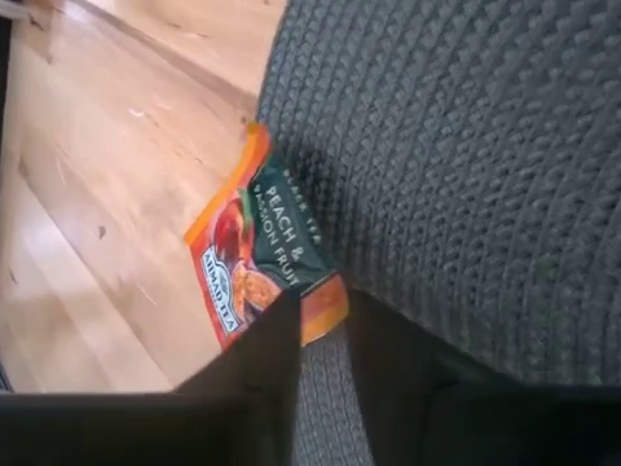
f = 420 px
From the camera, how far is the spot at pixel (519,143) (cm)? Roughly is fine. About 10 centimeters.
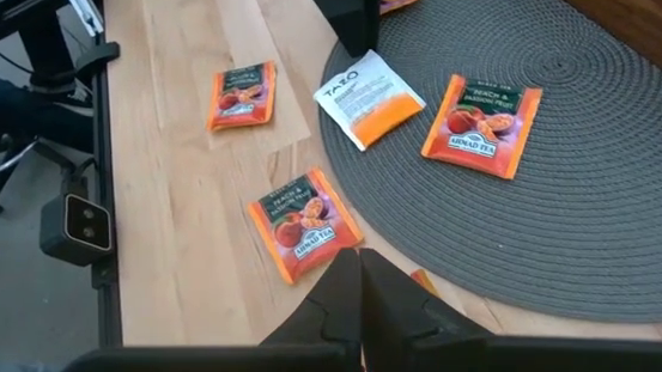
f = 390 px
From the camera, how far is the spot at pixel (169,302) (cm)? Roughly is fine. About 29 centimeters.
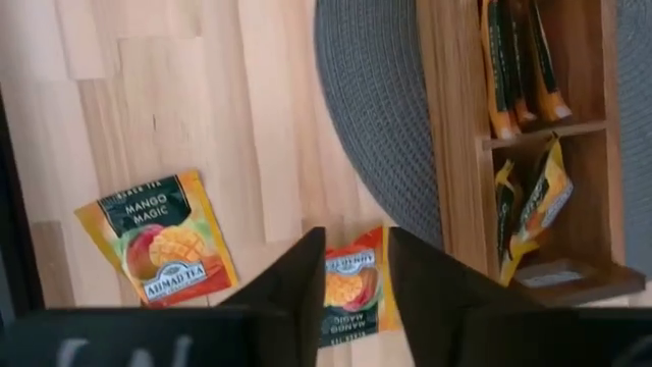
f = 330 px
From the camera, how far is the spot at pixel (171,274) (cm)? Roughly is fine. About 19 centimeters.
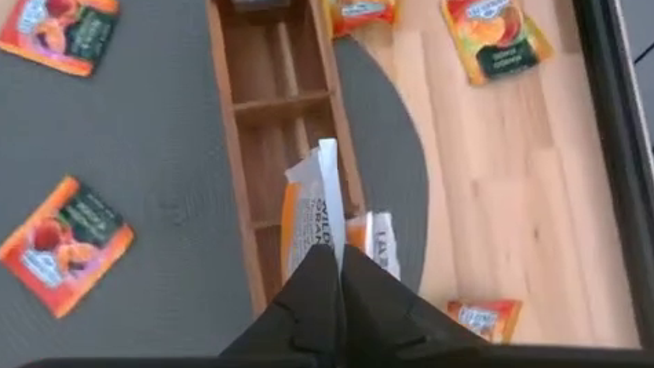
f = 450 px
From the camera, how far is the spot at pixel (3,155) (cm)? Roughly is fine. About 30 centimeters.
